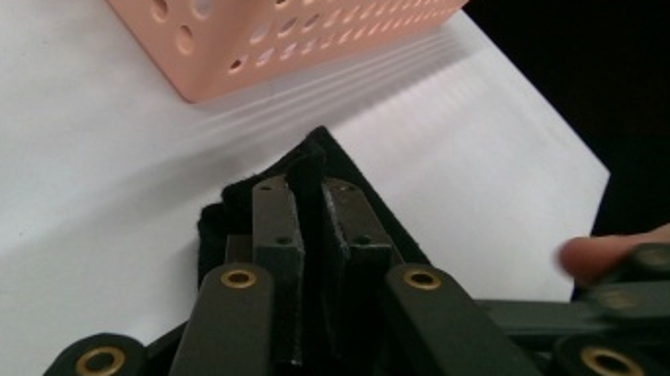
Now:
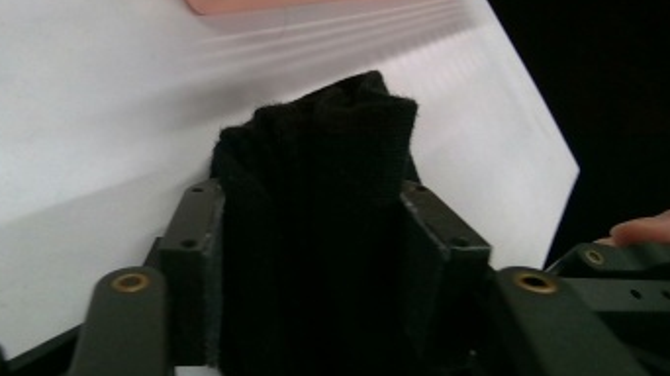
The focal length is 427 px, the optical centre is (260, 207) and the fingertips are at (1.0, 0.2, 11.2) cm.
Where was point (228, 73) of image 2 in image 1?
[221, 146]
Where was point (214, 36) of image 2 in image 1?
[207, 117]
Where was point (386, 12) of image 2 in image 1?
[371, 62]
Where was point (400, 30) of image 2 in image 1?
[386, 75]
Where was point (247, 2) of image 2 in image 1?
[231, 85]
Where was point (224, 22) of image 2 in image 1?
[214, 104]
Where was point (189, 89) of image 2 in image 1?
[186, 166]
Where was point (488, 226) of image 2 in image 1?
[503, 243]
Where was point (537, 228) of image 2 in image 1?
[563, 238]
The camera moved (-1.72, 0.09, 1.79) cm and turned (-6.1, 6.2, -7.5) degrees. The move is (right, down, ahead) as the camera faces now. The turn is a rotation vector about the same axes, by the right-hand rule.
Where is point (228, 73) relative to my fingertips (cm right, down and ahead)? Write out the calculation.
In image 1: (221, 146)
Lens distortion: small
With the camera's turn undone = (221, 146) rotated by (6.1, -6.2, 7.5) degrees = (184, 90)
Parallax in x = 184 - 228 = -44 px
Pixels from centre = 184 - 260 = -76 px
Depth = (focal length × move right - pixels from centre × move ahead) / parallax = (427 × (-1.72) - (-76) × 1.79) / (-44) = (-734.44 - (-136.04)) / (-44) = -598.4 / (-44) = 13.6 cm
Right of the camera = (x - centre x) × depth / focal length = (228 - 260) × 13.6 / 427 = -1.0 cm
Down from the camera = (y - centre y) × depth / focal length = (73 - 207) × 13.6 / 427 = -4.3 cm
From the fingertips = (right, down, depth) - fingertips = (-1.0, -4.3, 13.6) - (1.0, 0.2, 11.2) = (-2.0, -4.5, 2.4) cm
If I closed now, would that point be between the fingertips? no
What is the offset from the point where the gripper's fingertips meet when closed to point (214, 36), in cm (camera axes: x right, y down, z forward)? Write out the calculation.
In image 1: (207, 117)
Lens distortion: small
With the camera's turn undone = (207, 117) rotated by (6.1, -6.2, 7.5) degrees = (173, 57)
Parallax in x = 173 - 214 = -41 px
Pixels from centre = 173 - 260 = -87 px
Depth = (focal length × move right - pixels from centre × move ahead) / parallax = (427 × (-1.72) - (-87) × 1.79) / (-41) = (-734.44 - (-155.73)) / (-41) = -578.71 / (-41) = 14.1 cm
Right of the camera = (x - centre x) × depth / focal length = (214 - 260) × 14.1 / 427 = -1.5 cm
Down from the camera = (y - centre y) × depth / focal length = (36 - 207) × 14.1 / 427 = -5.6 cm
From the fingertips = (right, down, depth) - fingertips = (-1.5, -5.6, 14.1) - (1.0, 0.2, 11.2) = (-2.5, -5.8, 2.9) cm
If I closed now, would that point be between the fingertips? no
